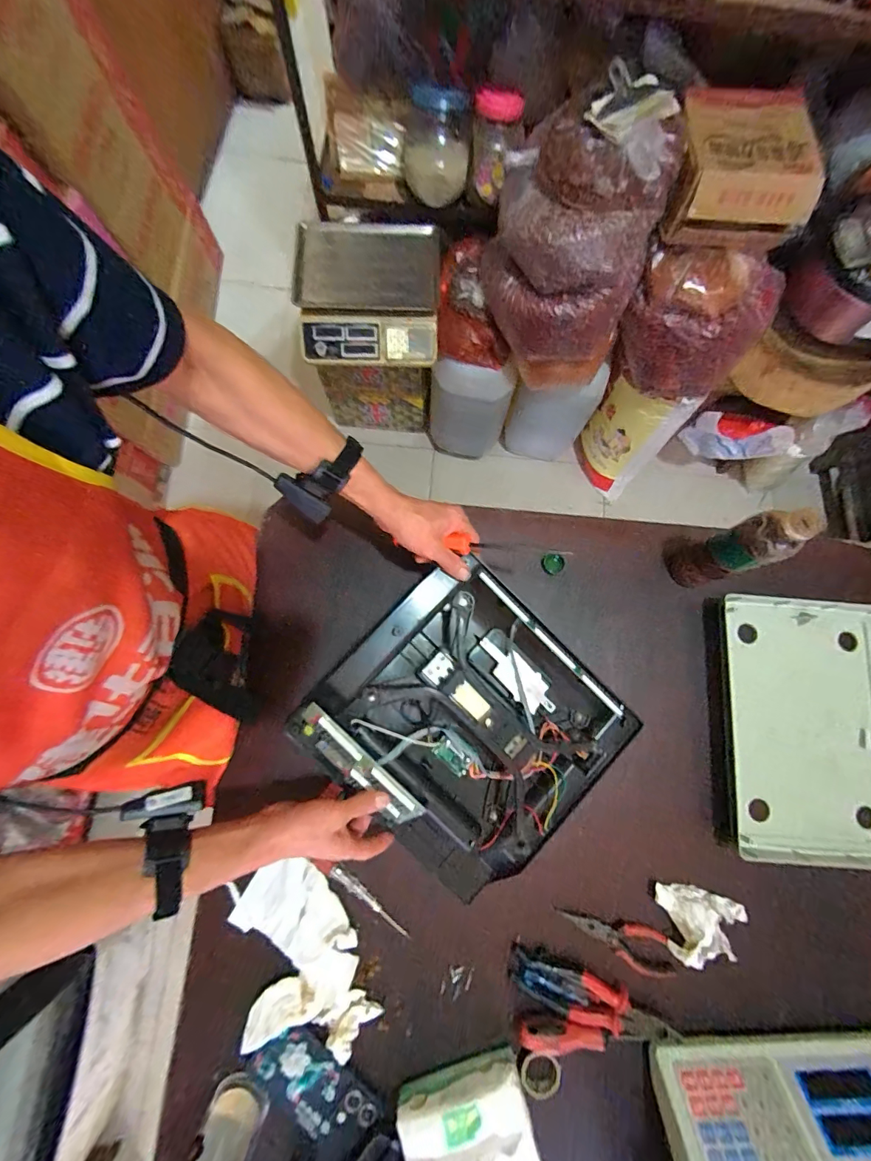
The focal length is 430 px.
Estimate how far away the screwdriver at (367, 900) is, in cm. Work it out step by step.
Edges: (317, 862), (409, 936)
Real size across the line of sight: about 14.9 cm
Size in the image = sqrt((409 - 317)^2 + (936 - 862)^2) = 118 px
Distance = focal length * real size / size in the image = 430 * 14.9 / 118 = 54.3 cm
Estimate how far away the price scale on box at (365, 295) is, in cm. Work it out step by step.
Edges: (291, 296), (438, 296)
Real size across the line of sight: about 34.9 cm
Size in the image = 438 - 291 = 147 px
Distance = focal length * real size / size in the image = 430 * 34.9 / 147 = 102.1 cm
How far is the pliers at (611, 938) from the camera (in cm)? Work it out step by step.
Edges: (562, 909), (666, 977)
Real size across the line of sight: about 15.5 cm
Size in the image = sqrt((666 - 562)^2 + (977 - 909)^2) = 124 px
Distance = focal length * real size / size in the image = 430 * 15.5 / 124 = 53.8 cm
